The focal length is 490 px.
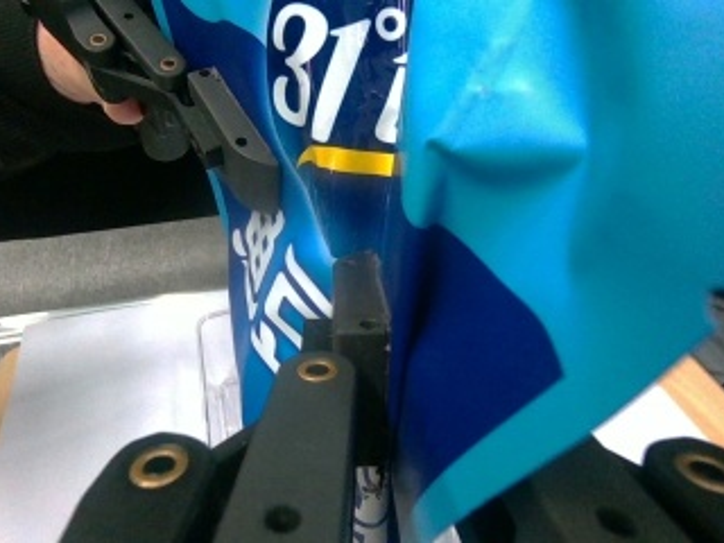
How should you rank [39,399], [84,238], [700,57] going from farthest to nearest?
[84,238] > [39,399] > [700,57]

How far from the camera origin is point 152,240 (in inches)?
55.19

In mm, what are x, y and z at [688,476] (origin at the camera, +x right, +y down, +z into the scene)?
(39, 25, 62)

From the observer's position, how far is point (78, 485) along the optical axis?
12.65 inches

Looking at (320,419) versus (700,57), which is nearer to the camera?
(700,57)

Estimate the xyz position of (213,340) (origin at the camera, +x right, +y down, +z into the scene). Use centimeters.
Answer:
(-12.8, 6.0, 41.7)

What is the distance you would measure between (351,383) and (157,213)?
125.3 cm

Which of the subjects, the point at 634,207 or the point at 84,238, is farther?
the point at 84,238

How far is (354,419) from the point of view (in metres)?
0.067

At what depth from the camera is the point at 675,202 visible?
3.7 centimetres

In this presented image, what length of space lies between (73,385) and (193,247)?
1035mm

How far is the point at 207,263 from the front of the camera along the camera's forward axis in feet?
4.353

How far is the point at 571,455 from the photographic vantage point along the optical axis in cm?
6.3

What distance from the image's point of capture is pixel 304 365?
0.257 feet

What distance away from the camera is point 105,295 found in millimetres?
1256

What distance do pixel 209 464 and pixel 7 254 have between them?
5.484ft

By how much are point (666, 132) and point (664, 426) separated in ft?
1.349

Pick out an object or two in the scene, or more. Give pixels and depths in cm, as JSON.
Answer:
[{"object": "pouch", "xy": [575, 170], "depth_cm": 4.3}]
